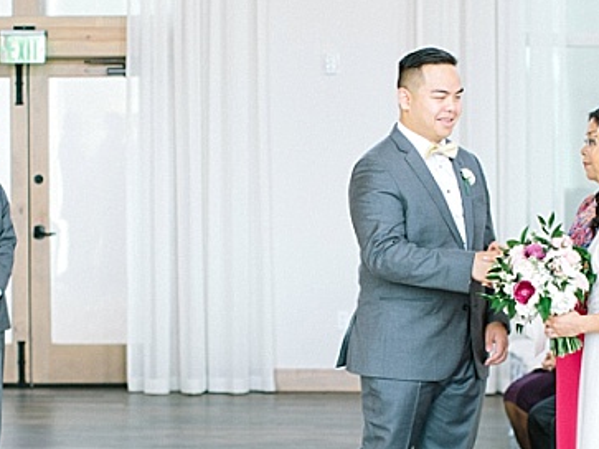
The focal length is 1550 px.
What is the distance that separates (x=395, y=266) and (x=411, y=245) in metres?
0.09

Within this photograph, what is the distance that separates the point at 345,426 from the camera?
9.13 metres

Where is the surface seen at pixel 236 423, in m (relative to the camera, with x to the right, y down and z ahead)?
(-0.38, 1.19, 9.28)

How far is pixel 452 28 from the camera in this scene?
424 inches

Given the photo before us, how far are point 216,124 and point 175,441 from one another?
294cm

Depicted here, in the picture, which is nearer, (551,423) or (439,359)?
(439,359)

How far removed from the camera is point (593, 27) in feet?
36.3

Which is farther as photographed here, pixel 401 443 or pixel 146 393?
pixel 146 393

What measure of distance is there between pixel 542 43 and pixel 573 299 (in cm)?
669

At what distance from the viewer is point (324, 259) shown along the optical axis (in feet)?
36.0

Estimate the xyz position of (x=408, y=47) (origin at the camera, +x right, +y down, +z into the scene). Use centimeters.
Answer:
(76, -124, 1089)

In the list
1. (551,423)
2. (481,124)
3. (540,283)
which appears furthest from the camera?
(481,124)

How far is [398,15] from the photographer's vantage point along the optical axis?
10.9 metres

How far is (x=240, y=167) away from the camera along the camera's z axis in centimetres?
1083

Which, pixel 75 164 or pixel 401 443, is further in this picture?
pixel 75 164

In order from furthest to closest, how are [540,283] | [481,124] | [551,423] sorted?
1. [481,124]
2. [551,423]
3. [540,283]

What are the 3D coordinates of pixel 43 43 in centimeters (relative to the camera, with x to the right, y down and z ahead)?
(-181, -128, 1110)

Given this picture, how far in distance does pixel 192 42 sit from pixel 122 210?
1365 millimetres

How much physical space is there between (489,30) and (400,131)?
241 inches

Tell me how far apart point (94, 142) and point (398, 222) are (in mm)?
6782

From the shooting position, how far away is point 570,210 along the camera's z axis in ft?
36.2

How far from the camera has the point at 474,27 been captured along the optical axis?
35.2ft

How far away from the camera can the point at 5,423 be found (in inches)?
363
